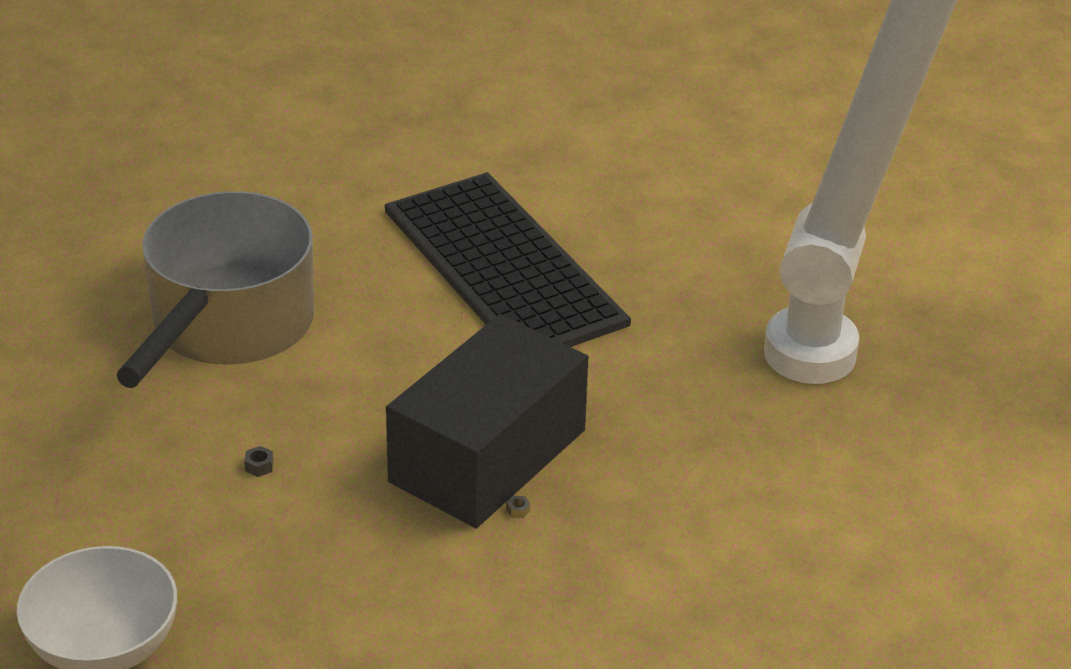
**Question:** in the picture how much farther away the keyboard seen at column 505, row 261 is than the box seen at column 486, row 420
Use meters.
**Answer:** 0.32 m

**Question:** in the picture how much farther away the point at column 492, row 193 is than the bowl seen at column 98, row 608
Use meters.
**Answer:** 0.49 m

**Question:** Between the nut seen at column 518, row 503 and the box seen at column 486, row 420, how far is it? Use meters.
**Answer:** 0.10 m

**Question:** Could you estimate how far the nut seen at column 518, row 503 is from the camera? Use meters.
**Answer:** 2.03 m

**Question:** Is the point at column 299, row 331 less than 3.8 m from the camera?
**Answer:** Yes

